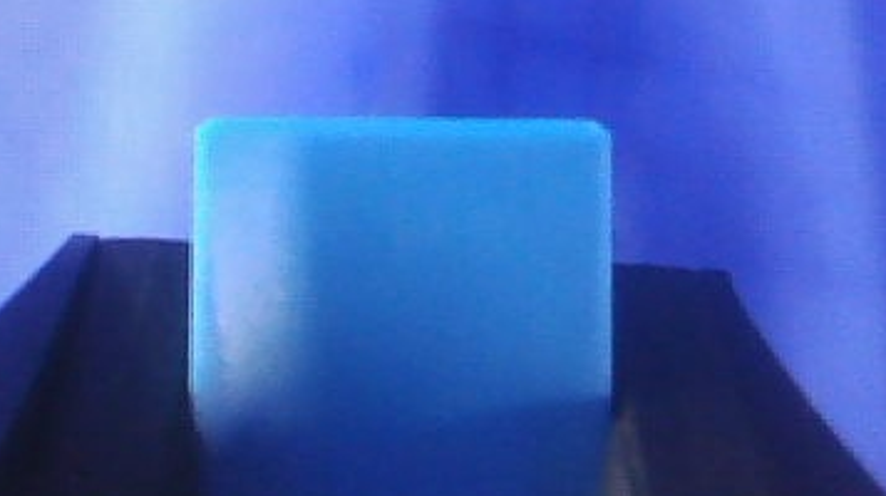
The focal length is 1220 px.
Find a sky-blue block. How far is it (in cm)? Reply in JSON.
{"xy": [405, 271], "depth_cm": 9.6}
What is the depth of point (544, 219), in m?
0.097
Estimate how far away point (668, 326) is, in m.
0.104
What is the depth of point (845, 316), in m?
0.355
